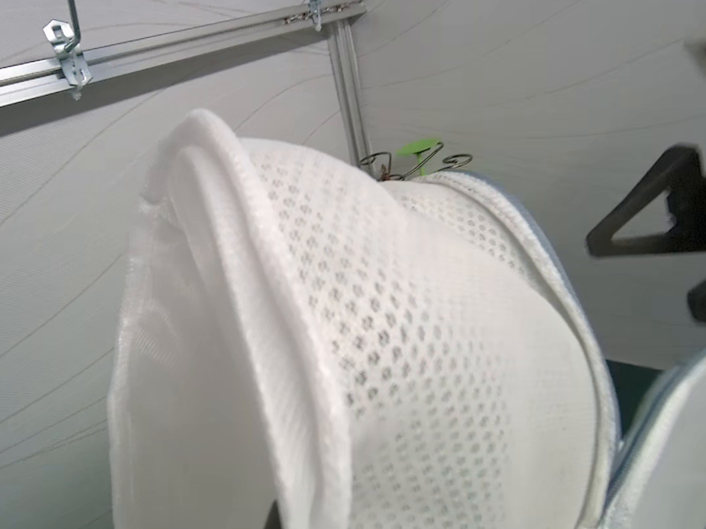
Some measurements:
Could you estimate how far the spot at pixel x=649, y=122 is from the camera?
=> 62.8 centimeters
Could you estimate how far the spot at pixel x=393, y=36 is from the camera?
=> 77.2 centimeters
Could you estimate how far the spot at pixel x=437, y=429 is from the camera?
=> 10.4 centimeters
Could you estimate how far the spot at pixel x=229, y=50 is from the camera?
=> 63.3 centimeters
